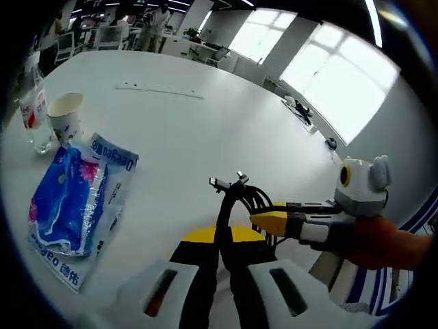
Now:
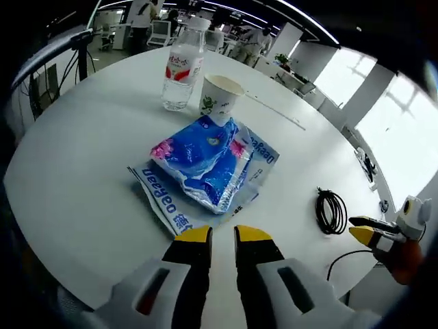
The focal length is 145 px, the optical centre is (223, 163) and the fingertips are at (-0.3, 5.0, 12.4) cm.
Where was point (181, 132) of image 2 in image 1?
[42, 181]
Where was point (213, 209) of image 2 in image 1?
[74, 255]
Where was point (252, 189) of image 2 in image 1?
[112, 213]
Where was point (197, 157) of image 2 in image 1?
[47, 208]
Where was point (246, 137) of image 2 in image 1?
[96, 152]
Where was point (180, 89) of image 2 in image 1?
[39, 130]
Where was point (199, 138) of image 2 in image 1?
[50, 183]
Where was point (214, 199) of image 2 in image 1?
[76, 242]
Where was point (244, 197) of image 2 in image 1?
[104, 227]
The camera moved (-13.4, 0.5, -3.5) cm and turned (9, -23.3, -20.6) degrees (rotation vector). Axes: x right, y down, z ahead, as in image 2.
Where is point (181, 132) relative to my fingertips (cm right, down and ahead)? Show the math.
Same point in image 1: (42, 181)
Lens distortion: too large to triangulate
Depth ~ 18.6 cm
Right of the camera ~ -5.6 cm
Down from the camera ~ -4.1 cm
Offset = (right, down, depth) - fingertips = (-5.6, -4.1, 18.6) - (-0.3, 5.0, 12.4) = (-5.3, -9.1, 6.2) cm
If I closed now, would that point be between the fingertips? no
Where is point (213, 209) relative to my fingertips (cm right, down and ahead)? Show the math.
Same point in image 1: (74, 255)
Lens distortion: too large to triangulate
Depth ~ 14.9 cm
Right of the camera ~ -1.1 cm
Down from the camera ~ 4.9 cm
Offset = (right, down, depth) - fingertips = (-1.1, 4.9, 14.9) - (-0.3, 5.0, 12.4) = (-0.8, -0.1, 2.5) cm
If I closed now, would that point be between the fingertips? no
